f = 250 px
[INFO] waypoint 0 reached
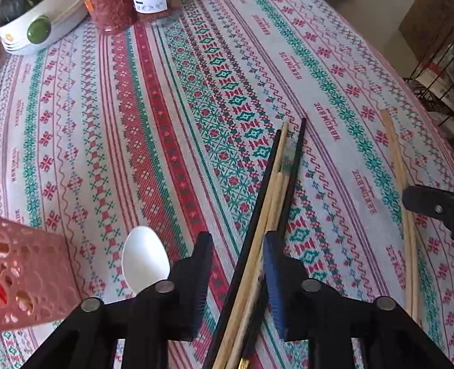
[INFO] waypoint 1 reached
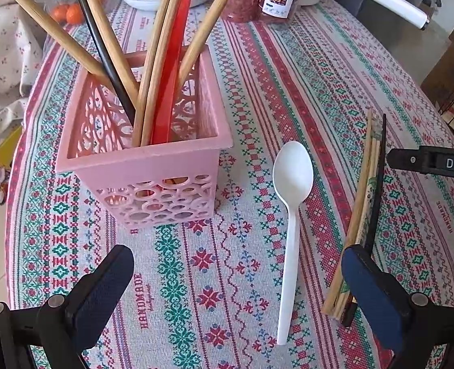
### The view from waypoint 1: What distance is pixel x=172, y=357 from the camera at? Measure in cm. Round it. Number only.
14

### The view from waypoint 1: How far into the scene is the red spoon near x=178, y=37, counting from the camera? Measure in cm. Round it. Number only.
12

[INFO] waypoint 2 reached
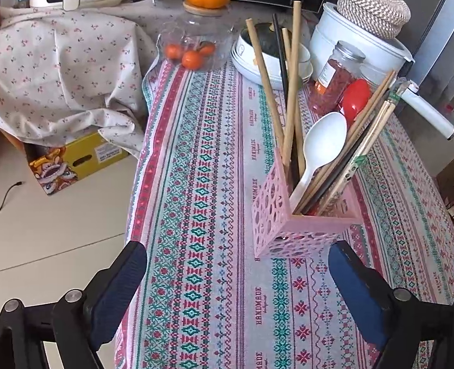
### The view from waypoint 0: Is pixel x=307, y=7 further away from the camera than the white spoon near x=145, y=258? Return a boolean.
true

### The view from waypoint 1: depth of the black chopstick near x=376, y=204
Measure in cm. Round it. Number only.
20

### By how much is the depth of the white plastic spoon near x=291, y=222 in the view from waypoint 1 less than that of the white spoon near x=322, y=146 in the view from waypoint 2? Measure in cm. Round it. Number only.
4

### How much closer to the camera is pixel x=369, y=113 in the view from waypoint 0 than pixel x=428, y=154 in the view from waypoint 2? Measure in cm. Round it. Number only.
91

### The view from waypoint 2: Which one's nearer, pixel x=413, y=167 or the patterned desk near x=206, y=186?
patterned desk near x=206, y=186

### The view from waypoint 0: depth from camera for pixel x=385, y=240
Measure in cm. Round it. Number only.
17

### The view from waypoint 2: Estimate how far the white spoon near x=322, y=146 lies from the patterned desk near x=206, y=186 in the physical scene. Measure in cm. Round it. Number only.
15

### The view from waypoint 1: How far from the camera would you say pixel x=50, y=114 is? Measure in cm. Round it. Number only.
22

